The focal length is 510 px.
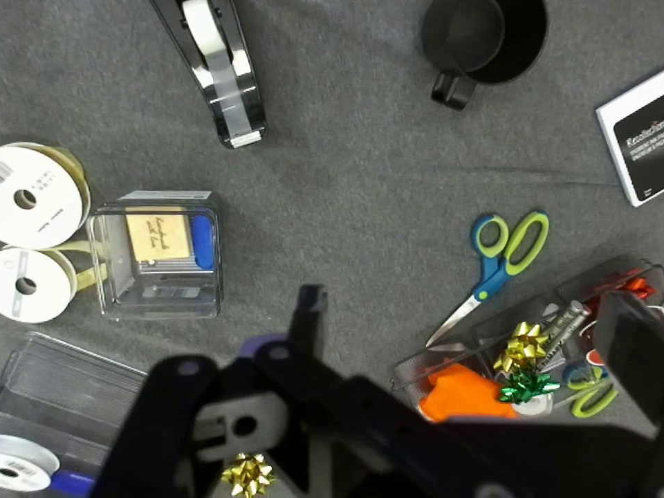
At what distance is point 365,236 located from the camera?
21.75 inches

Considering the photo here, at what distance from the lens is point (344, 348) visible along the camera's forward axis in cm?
60.6

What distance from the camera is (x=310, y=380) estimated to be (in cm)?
10.5

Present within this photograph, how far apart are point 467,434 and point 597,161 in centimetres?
53.5

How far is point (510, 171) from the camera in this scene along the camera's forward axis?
0.533 meters

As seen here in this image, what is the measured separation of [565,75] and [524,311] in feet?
0.891

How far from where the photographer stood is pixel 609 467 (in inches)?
3.21

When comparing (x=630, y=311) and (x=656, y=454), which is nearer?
(x=656, y=454)

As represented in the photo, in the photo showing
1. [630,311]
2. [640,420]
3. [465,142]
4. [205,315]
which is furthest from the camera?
[640,420]

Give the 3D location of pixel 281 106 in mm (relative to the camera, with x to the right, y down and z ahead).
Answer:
(-49, -138, 497)

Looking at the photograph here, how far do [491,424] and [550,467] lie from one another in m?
0.014

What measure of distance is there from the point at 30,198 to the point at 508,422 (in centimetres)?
53.7

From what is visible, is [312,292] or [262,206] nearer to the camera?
[312,292]

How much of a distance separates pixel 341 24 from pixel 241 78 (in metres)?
0.111

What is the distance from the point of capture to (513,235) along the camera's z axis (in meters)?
0.555

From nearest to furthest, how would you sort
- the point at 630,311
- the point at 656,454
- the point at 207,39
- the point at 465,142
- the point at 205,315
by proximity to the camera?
the point at 656,454 → the point at 630,311 → the point at 207,39 → the point at 205,315 → the point at 465,142

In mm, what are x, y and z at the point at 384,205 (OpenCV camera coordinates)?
(57, -46, 541)

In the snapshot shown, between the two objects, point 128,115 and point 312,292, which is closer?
point 312,292

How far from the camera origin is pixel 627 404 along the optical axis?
2.210 ft

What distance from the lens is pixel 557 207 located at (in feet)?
1.812

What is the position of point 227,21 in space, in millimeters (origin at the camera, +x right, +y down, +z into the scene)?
(-85, -187, 426)

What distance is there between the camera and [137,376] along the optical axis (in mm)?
600

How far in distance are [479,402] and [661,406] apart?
464mm
